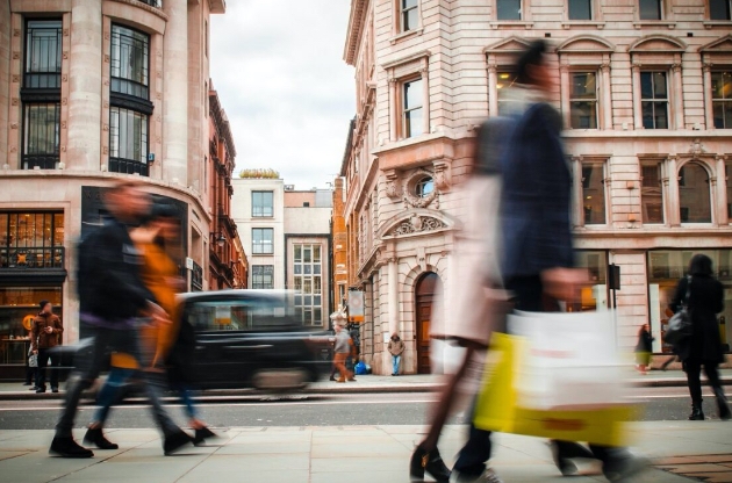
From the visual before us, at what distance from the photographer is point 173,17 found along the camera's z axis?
34375 mm

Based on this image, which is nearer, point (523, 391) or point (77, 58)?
point (523, 391)

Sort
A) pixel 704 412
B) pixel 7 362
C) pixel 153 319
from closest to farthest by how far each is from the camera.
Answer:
1. pixel 153 319
2. pixel 704 412
3. pixel 7 362

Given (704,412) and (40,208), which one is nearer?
(704,412)

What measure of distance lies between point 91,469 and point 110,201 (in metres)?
1.96

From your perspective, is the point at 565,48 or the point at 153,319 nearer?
the point at 153,319

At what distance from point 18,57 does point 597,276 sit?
23.0m

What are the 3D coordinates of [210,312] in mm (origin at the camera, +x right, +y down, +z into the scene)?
(-2865, 1320, 15211)

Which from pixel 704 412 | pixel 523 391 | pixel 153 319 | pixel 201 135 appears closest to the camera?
pixel 523 391

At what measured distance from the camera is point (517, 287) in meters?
4.04

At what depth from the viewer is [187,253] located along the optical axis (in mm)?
35562

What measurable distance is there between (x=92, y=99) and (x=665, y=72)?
21668 millimetres

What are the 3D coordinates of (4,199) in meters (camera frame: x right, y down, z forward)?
(-12.88, -1.51, 29.31)

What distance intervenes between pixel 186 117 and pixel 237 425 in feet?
86.1

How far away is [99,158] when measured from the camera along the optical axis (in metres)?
30.4

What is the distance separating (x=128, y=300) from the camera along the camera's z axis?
5.89 m

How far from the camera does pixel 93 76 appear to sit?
30.5 meters

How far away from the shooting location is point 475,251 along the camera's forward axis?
446 cm

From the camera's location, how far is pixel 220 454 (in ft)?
20.2

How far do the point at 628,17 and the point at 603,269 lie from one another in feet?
32.1

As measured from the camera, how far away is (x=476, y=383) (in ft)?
14.2

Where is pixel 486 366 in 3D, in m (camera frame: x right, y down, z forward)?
(0.58, 0.60, 3.97)

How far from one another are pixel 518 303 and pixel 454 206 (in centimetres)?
2709
